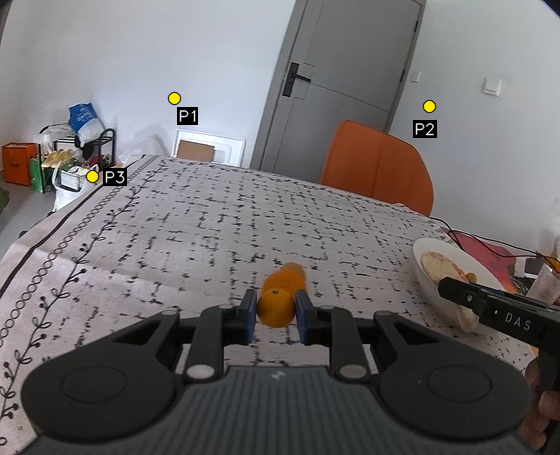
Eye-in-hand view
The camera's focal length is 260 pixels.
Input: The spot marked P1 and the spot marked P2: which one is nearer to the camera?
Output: the spot marked P2
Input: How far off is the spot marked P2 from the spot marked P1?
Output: roughly 5.2 ft
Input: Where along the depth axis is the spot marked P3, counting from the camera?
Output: roughly 4.1 ft
